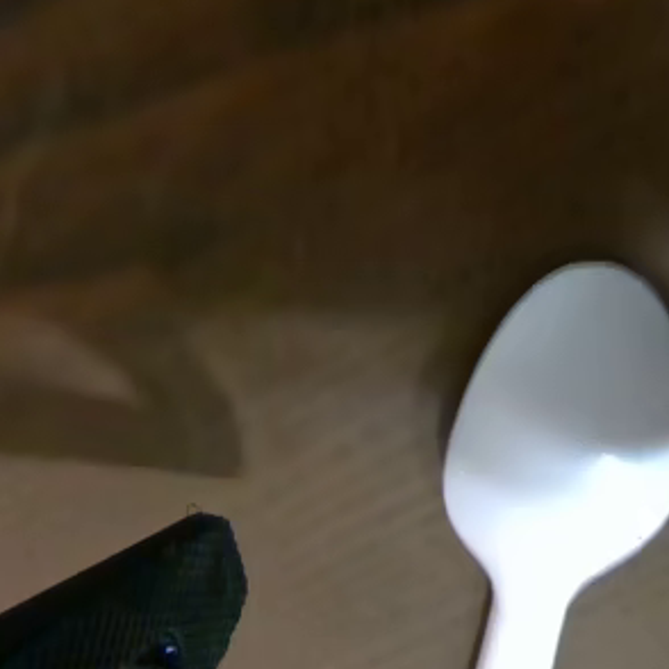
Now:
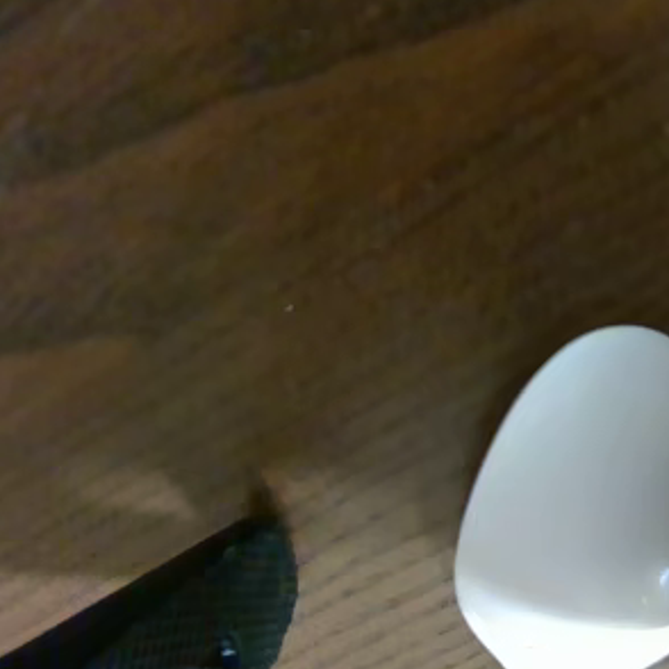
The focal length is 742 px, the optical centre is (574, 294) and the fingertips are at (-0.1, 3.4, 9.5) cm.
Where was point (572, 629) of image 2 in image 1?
[547, 524]
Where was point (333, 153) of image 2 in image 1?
[342, 109]
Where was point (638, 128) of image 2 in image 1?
[610, 92]
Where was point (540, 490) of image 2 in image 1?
[521, 404]
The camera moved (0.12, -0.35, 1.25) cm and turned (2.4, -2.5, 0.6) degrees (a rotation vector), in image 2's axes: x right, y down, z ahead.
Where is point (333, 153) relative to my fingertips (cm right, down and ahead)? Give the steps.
In image 1: (342, 109)
Lens distortion: small
Without the rotation = (342, 109) rotated by (-2.4, 2.5, -0.6) degrees = (377, 146)
Disparity in x = 377 - 333 = 44 px
Pixels from centre = 377 - 574 = -197 px
Depth = (focal length · move right - pixels from centre · move ahead) / disparity = (742 · 0.12 - (-197) · 1.25) / 44 = (89.04 - (-246.25)) / 44 = 335.29 / 44 = 7.6 cm
Right of the camera = (x - centre x) · depth / focal length = (333 - 574) · 7.6 / 742 = -2.5 cm
Down from the camera = (y - centre y) · depth / focal length = (153 - 294) · 7.6 / 742 = -1.4 cm
From the fingertips = (right, down, depth) - fingertips = (-2.5, -1.4, 7.6) - (-0.1, 3.4, 9.5) = (-2.4, -4.8, -1.9) cm
If I closed now, would that point be between the fingertips? no
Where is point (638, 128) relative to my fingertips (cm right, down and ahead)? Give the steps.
In image 1: (610, 92)
Lens distortion: small
Without the rotation = (610, 92) rotated by (-2.4, 2.5, -0.6) degrees = (640, 124)
Disparity in y = 124 - 128 = -4 px, too small to triangulate
Estimated depth ≈ 7.6 cm
Right of the camera = (x - centre x) · depth / focal length = (638 - 574) · 7.6 / 742 = 0.7 cm
Down from the camera = (y - centre y) · depth / focal length = (128 - 294) · 7.6 / 742 = -1.7 cm
From the fingertips = (right, down, depth) - fingertips = (0.7, -1.7, 7.6) - (-0.1, 3.4, 9.5) = (0.8, -5.1, -1.9) cm
If I closed now, would that point be between the fingertips? no
